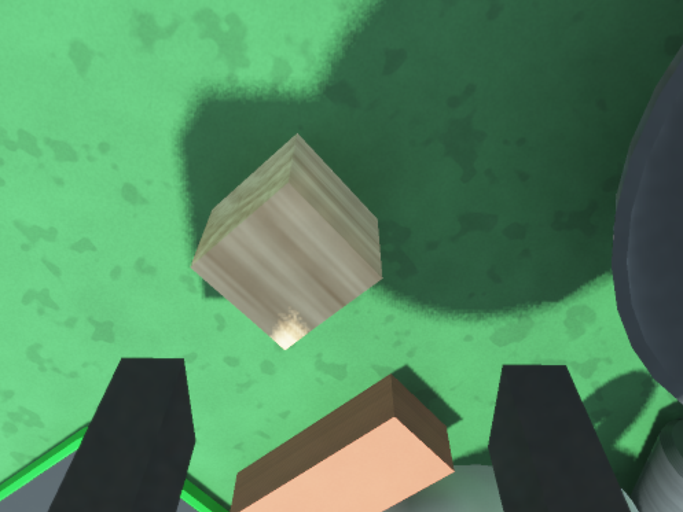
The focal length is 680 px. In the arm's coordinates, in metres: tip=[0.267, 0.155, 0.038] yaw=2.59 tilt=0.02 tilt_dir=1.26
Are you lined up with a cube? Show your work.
Cube: at (290, 245)
Spot straight below the gripper: (343, 294)
Offset right in the image ≈ -0.011 m
Offset up in the image ≈ 0.031 m
Image right, in the arm's axes = (cos(yaw), sin(yaw)) = (cos(2.59), sin(2.59)) = (-0.852, 0.524)
Image up, in the arm's axes = (-sin(yaw), cos(yaw)) = (-0.524, -0.852)
Move = offset right × image right + offset up × image up = -0.011 × (-0.852, 0.524) + 0.031 × (-0.524, -0.852) = (-0.007, -0.032) m
New position = tip + move = (0.267, 0.155) + (-0.007, -0.032) = (0.260, 0.123) m
Length of the move = √((-0.007)² + (-0.032)²) = 0.033 m
Lined up (within 0.02 m)? 0.033 ≥ 0.02, so no
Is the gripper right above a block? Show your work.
Block: at (342, 470)
Spot straight below the gripper: (343, 294)
Offset right in the image ≈ 0.001 m
Offset up in the image ≈ -0.050 m
Image right, in the arm's axes = (cos(yaw), sin(yaw)) = (cos(2.59), sin(2.59)) = (-0.852, 0.524)
Image up, in the arm's axes = (-sin(yaw), cos(yaw)) = (-0.524, -0.852)
Move = offset right × image right + offset up × image up = 0.001 × (-0.852, 0.524) + (-0.050) × (-0.524, -0.852) = (0.025, 0.043) m
New position = tip + move = (0.267, 0.155) + (0.025, 0.043) = (0.292, 0.198) m
Length of the move = √(0.025² + 0.043²) = 0.050 m
Lined up (within 0.02 m)? 0.050 ≥ 0.02, so no
